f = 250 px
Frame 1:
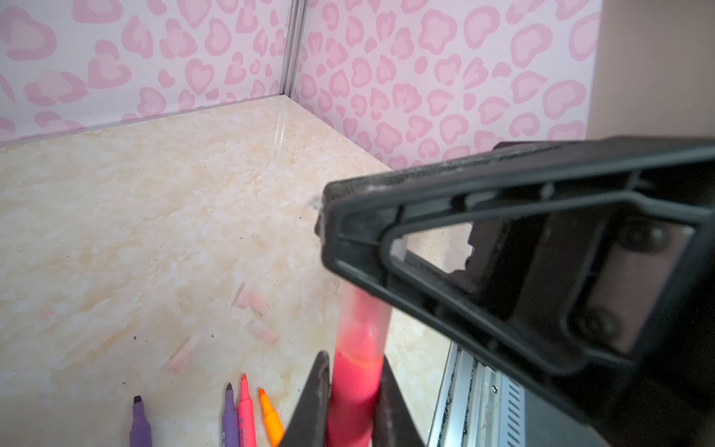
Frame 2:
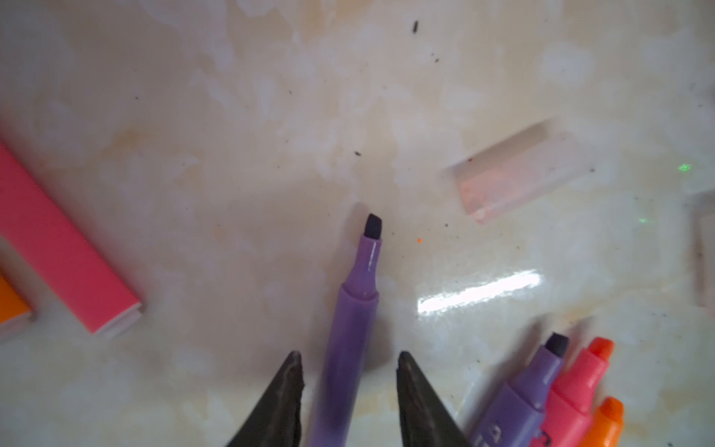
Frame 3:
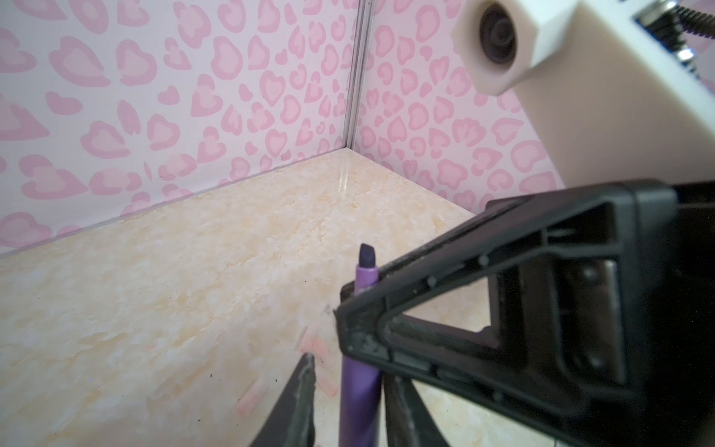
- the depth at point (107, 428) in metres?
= 0.254
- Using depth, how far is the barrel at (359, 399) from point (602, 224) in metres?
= 0.087
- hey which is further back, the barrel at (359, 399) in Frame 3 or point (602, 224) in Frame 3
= barrel at (359, 399) in Frame 3
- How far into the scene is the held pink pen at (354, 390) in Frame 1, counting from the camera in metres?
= 0.066
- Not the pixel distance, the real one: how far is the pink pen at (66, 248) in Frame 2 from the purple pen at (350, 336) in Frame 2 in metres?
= 0.106
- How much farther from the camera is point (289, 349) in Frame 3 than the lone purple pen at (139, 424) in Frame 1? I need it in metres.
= 0.105
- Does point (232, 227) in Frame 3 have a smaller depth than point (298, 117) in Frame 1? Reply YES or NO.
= YES.
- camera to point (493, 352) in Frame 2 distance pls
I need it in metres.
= 0.102
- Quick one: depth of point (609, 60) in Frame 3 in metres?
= 0.068
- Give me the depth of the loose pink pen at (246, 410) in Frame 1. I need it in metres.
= 0.263
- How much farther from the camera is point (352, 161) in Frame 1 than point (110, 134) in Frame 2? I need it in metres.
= 0.595
